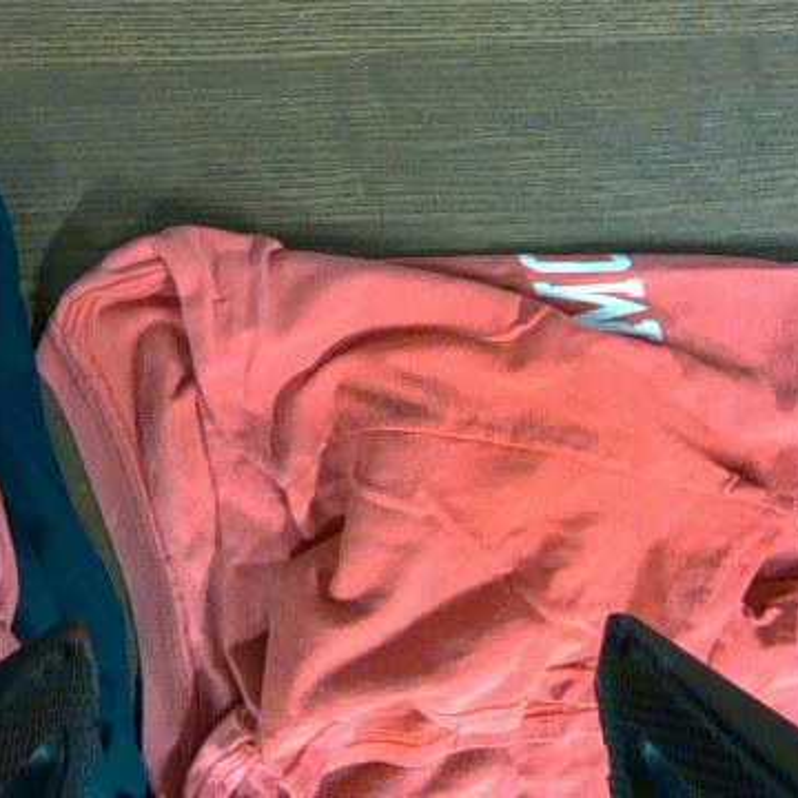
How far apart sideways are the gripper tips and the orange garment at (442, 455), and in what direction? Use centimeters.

right by 3.4 centimetres

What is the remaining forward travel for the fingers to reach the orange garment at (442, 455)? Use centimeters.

16.5 centimetres

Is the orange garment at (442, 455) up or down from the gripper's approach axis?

down

